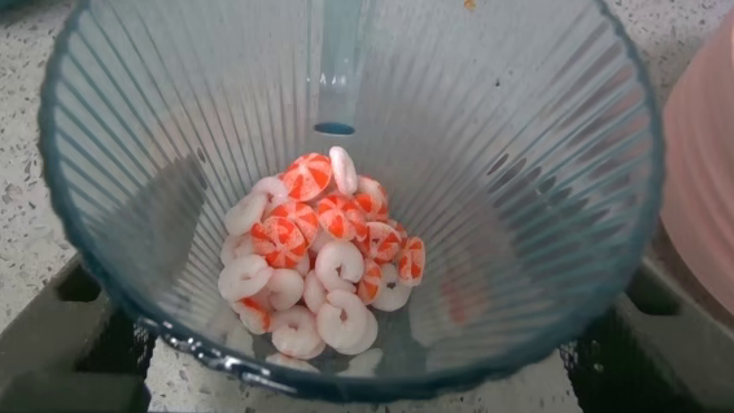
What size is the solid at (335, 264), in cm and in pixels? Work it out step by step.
Actual span ≈ 1.4 cm
Opposite edges: (315, 273), (361, 255)
Span in the image = √((361 − 315)² + (273 − 255)²) = 49 px
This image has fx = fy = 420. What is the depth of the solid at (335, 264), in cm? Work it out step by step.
Distance from the camera = focal length × actual span ÷ span in the image = 420 × 1.4 ÷ 49 = 12.0 cm
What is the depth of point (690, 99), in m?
0.134
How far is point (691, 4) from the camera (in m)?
0.228
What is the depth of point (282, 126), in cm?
14.7
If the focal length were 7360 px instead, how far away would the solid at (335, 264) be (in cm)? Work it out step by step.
Distance from the camera = focal length × actual span ÷ span in the image = 7360 × 1.4 ÷ 49 = 210.3 cm
